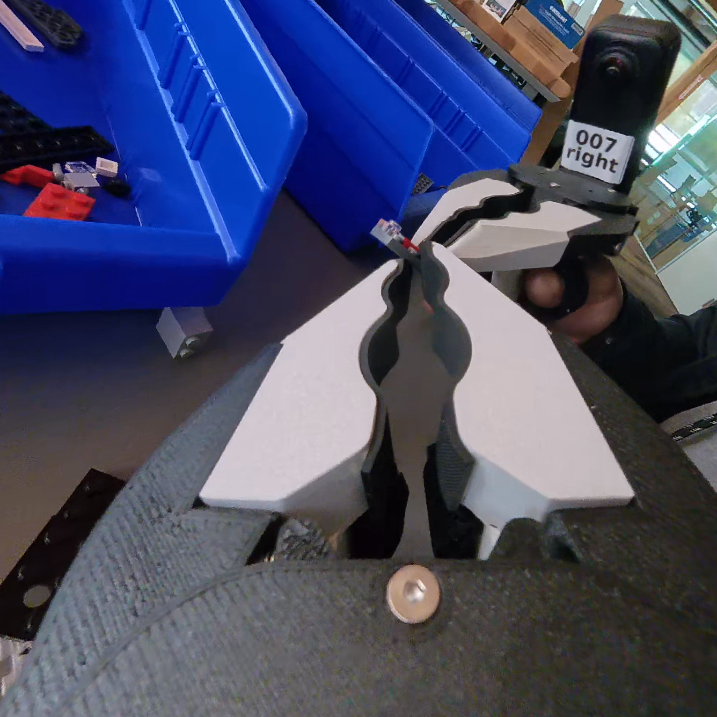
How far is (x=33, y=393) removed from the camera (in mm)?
153

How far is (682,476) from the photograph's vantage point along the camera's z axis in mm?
64

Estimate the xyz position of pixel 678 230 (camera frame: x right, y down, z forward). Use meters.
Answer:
(3.638, -1.453, 4.340)

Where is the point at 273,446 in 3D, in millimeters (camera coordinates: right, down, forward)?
(-13, 14, 77)

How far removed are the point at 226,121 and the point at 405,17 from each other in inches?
13.08

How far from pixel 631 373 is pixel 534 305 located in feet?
0.44

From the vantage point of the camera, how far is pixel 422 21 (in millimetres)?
541

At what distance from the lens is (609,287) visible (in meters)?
0.23

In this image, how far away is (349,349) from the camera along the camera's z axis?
0.309ft

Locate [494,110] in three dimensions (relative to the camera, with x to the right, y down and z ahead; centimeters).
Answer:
(12.5, -22.8, 35.7)

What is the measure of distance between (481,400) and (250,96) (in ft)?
0.43

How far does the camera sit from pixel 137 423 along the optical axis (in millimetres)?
163

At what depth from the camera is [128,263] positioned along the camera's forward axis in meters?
0.14

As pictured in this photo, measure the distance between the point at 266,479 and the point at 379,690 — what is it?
3.3 cm

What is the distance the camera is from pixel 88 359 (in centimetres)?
16.7

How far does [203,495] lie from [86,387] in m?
0.11

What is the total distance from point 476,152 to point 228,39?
28.8 centimetres

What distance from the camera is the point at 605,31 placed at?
18.1 cm
